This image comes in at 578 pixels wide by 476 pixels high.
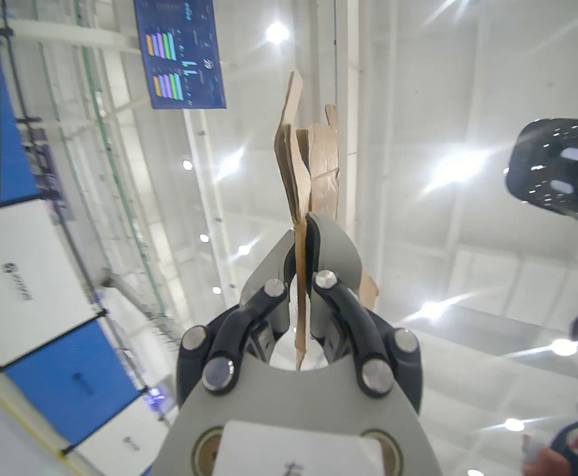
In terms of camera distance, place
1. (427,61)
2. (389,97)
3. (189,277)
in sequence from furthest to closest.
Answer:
1. (189,277)
2. (389,97)
3. (427,61)

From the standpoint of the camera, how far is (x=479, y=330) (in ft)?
13.539

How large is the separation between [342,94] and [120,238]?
6.122 metres

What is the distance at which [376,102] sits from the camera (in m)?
3.978

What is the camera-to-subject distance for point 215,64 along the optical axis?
304.5 centimetres

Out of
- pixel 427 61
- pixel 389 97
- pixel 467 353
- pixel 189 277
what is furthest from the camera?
pixel 189 277

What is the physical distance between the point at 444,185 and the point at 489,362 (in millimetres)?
3562

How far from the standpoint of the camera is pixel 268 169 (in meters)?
4.886

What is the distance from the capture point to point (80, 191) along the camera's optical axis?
13.897 ft

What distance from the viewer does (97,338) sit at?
8.130ft

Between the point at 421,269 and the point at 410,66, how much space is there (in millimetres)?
4017

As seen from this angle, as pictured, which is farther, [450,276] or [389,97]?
[450,276]

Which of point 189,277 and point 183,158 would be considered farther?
point 189,277

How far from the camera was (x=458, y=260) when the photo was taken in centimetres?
430.0

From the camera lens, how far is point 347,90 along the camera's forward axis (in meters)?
3.813

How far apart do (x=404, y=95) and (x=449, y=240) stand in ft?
9.308

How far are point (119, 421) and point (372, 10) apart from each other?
288.28 inches

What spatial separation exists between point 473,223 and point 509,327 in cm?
211.8

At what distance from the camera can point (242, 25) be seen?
3735 millimetres

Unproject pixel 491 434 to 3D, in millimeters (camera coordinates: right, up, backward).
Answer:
(4346, -4631, -4210)

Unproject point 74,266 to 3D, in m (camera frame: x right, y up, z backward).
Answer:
(-2.574, -0.469, -2.340)

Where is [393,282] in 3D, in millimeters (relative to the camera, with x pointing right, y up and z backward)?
(2575, -1448, -5544)

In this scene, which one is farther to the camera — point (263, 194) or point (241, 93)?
point (263, 194)
